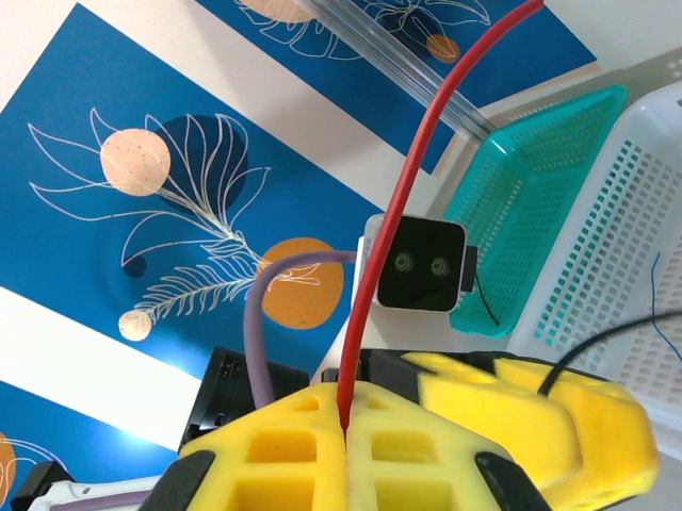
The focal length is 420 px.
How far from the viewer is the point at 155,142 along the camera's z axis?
648 millimetres

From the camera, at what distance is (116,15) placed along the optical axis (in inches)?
24.35

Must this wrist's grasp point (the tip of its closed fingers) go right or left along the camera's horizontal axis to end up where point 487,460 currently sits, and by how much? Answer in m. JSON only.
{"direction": "right", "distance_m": 0.021}

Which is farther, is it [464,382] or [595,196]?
[595,196]

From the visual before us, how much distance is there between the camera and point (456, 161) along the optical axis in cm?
80.4

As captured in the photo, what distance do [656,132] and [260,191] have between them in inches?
21.25

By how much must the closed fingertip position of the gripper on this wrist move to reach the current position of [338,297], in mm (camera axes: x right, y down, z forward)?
(-2, 42, 660)

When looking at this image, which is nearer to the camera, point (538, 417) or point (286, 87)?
point (538, 417)

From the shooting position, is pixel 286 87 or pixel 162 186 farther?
pixel 286 87

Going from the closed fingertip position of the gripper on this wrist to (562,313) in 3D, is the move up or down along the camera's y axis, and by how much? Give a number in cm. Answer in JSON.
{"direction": "down", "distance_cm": 2.7}

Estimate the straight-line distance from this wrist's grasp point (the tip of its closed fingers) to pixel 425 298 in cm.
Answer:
10.5

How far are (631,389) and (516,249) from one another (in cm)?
29.4

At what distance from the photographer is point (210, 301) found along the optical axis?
692mm

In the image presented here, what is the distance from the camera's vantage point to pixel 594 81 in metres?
0.562

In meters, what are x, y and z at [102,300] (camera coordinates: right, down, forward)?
(-0.365, 0.070, 0.643)

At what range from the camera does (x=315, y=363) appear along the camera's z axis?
752 mm

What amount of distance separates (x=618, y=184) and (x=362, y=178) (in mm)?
402

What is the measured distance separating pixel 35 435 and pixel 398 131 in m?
0.770

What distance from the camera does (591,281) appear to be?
440mm

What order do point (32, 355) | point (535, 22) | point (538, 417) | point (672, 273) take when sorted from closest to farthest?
point (538, 417)
point (672, 273)
point (535, 22)
point (32, 355)

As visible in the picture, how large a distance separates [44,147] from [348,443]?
0.715 metres

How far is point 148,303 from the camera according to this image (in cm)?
66.3

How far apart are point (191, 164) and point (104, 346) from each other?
1.037 ft

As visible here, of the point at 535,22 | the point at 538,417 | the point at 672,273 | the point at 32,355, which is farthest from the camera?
the point at 32,355

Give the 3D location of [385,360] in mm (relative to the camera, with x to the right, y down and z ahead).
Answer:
(16, 37, 146)

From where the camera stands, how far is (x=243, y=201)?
0.694 m

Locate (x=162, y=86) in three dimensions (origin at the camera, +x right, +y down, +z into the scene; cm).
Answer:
(-27.4, -26.2, 64.5)
